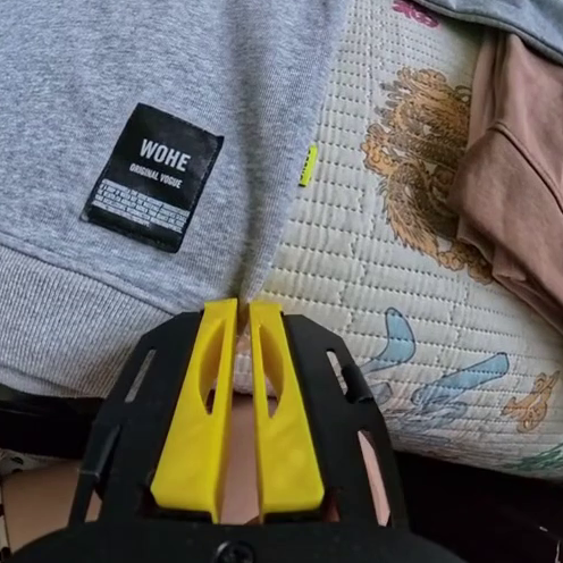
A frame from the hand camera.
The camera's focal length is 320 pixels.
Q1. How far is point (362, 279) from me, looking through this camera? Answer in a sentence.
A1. Its depth is about 21.3 cm.

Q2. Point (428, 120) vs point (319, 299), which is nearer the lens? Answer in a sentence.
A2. The nearer one is point (319, 299).

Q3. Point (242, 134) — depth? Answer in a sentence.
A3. I'd say 20.1 cm.

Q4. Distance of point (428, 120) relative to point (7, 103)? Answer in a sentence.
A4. That's roughly 33.3 cm.

